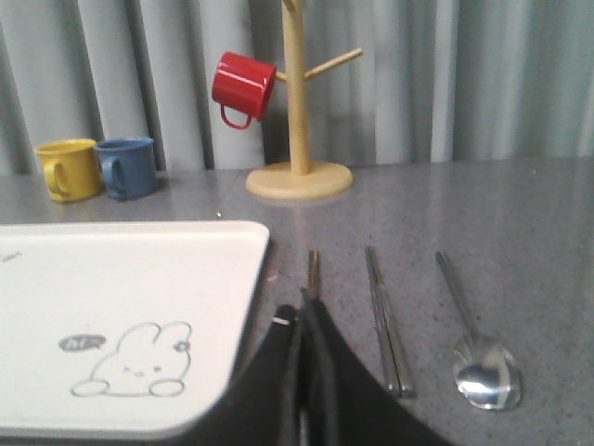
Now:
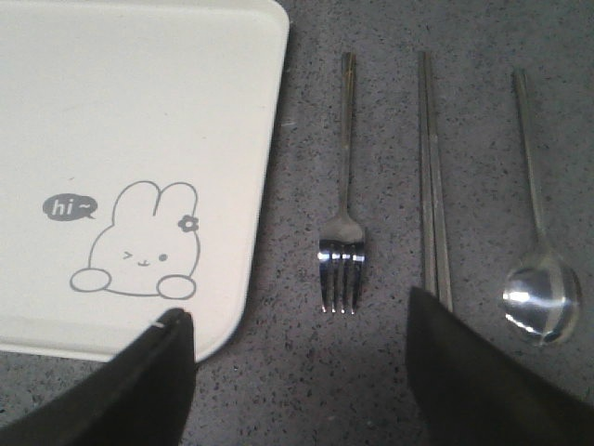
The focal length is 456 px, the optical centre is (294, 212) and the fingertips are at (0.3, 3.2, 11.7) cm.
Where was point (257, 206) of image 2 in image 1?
[240, 333]
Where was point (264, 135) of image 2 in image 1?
[248, 292]
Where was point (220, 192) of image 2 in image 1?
[211, 326]
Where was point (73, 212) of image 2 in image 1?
[85, 345]
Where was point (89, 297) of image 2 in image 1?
[87, 399]
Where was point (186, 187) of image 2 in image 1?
[182, 324]
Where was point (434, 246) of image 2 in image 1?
[391, 348]
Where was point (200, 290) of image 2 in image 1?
[187, 388]
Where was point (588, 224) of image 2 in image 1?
[514, 330]
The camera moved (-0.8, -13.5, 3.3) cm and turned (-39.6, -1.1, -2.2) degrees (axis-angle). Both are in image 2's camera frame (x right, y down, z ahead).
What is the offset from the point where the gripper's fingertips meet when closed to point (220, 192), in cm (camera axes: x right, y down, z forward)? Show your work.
In image 1: (211, 326)
Lens distortion: small
Without the rotation = (211, 326) rotated by (39.6, 1.1, 2.2) degrees = (216, -9)
Shift in y = -9 − 192 = -201 px
Pixels from centre = -9 − 212 = -221 px
Depth = (focal length × move down − pixels from centre × move ahead) ÷ shift = (456 × (-13.5) − (-221) × 3.3) ÷ (-201) = (-6156 − (-729.3)) ÷ (-201) = -5426.7 ÷ (-201) = 27.0 cm
Right of the camera = (x − centre x) × depth ÷ focal length = (220 − 294) × 27.0 ÷ 456 = -4.4 cm
Down from the camera = (y − centre y) × depth ÷ focal length = (192 − 212) × 27.0 ÷ 456 = -1.2 cm
From the fingertips = (right, down, depth) − fingertips = (-4.4, -1.2, 27.0) − (0.3, 3.2, 11.7) = (-4.7, -4.4, 15.3) cm
Is that point where the fingertips would close? no
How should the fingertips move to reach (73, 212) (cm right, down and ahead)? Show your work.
In image 1: (85, 345)
Lens distortion: small
Without the rotation = (85, 345) rotated by (39.6, 1.1, 2.2) degrees = (87, 7)
Shift in y = 7 − 212 = -205 px
Pixels from centre = 7 − 212 = -205 px
Depth = (focal length × move down − pixels from centre × move ahead) ÷ shift = (456 × (-13.5) − (-205) × 3.3) ÷ (-205) = (-6156 − (-676.5)) ÷ (-205) = -5479.5 ÷ (-205) = 26.7 cm
Right of the camera = (x − centre x) × depth ÷ focal length = (73 − 294) × 26.7 ÷ 456 = -12.9 cm
Down from the camera = (y − centre y) × depth ÷ focal length = (212 − 212) × 26.7 ÷ 456 = 0.0 cm
From the fingertips = (right, down, depth) − fingertips = (-12.9, 0.0, 26.7) − (0.3, 3.2, 11.7) = (-13.2, -3.2, 15.0) cm
Is that point where the fingertips would close? no
